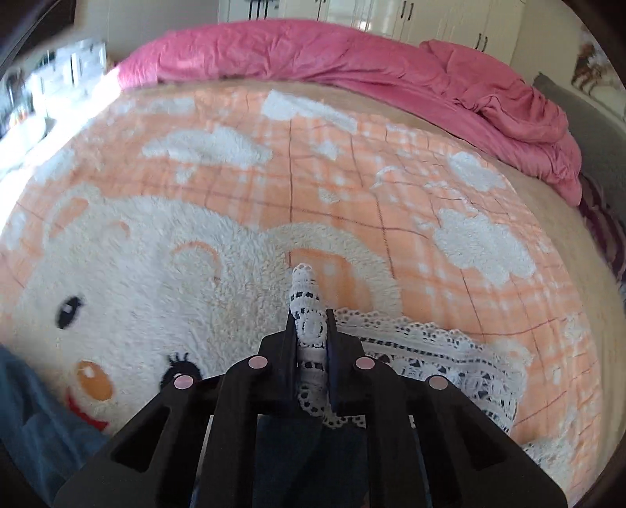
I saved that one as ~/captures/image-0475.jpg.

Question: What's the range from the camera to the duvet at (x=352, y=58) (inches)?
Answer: Approx. 17.1 inches.

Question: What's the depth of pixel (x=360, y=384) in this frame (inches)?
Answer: Approx. 2.7 inches.

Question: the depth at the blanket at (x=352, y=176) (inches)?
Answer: Approx. 8.7 inches.

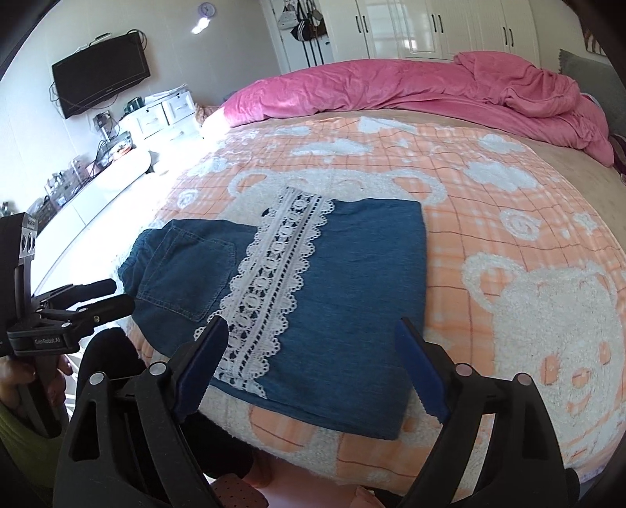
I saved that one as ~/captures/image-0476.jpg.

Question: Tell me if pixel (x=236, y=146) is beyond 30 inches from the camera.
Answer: No.

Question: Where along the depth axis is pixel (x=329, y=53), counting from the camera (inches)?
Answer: Approx. 91.7 inches.

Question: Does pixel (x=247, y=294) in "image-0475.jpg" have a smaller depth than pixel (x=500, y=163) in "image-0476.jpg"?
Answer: Yes.

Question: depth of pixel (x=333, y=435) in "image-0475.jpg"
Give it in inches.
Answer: Approx. 3.8 inches.

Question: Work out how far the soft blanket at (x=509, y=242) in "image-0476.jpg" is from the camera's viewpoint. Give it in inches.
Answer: Approx. 7.9 inches.

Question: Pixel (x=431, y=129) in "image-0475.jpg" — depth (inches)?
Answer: Approx. 16.1 inches.

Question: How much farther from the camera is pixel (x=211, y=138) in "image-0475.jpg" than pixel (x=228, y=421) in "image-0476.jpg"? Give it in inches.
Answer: 3.3 inches.

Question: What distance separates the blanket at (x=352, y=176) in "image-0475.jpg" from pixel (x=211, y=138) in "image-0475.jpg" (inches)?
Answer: Approx. 6.9 inches.

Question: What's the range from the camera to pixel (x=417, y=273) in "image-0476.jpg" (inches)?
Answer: Approx. 7.6 inches.

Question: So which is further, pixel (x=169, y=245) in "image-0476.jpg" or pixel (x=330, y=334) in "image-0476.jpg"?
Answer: Pixel (x=169, y=245) in "image-0476.jpg".

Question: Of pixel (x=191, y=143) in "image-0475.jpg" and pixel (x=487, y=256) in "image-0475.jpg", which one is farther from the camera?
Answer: Pixel (x=191, y=143) in "image-0475.jpg".

